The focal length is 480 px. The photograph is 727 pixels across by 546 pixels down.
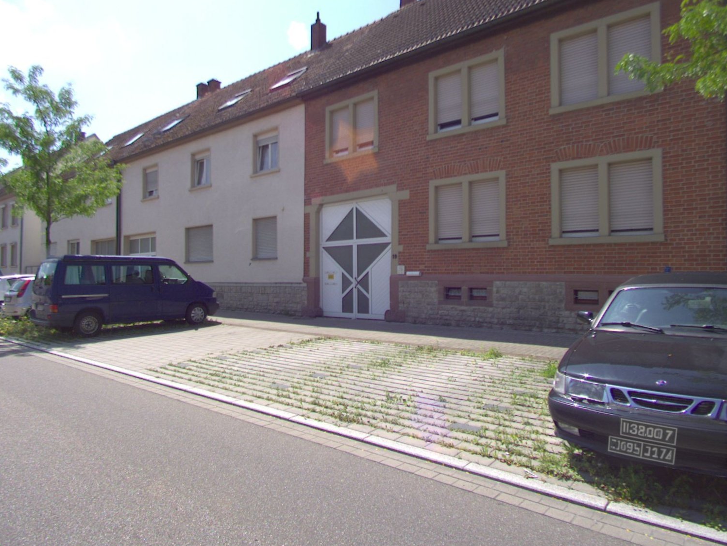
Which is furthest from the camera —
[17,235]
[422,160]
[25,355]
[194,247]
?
[17,235]

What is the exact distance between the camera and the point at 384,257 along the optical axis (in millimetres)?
14299

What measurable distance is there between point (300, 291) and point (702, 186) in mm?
10925

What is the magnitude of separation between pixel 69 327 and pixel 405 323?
8.92 meters

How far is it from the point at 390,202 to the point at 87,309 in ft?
27.9

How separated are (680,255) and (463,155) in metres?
5.21

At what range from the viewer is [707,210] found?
9.52 m

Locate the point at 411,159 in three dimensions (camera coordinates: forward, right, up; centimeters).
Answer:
(1347, 130, 305)

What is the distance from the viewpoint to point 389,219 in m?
14.2

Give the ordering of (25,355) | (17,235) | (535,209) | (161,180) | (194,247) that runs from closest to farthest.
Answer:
1. (25,355)
2. (535,209)
3. (194,247)
4. (161,180)
5. (17,235)

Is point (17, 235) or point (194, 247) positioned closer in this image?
point (194, 247)

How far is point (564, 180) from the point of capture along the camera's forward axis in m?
11.2

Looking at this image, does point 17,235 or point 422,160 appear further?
point 17,235

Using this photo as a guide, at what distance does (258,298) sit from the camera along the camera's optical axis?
17.4 metres

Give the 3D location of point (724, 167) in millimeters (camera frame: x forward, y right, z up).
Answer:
(9375, 6659, 1902)

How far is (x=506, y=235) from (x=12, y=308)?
14162 millimetres

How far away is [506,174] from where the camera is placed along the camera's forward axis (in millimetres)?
11834

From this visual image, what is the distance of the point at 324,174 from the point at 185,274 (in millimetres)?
5371

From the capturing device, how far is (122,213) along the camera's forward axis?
2390 cm

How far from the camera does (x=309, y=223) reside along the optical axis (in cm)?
1594

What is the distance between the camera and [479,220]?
1245 cm

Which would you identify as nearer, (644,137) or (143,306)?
(644,137)

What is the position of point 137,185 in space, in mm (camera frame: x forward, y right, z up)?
(22952, -11019, 4135)
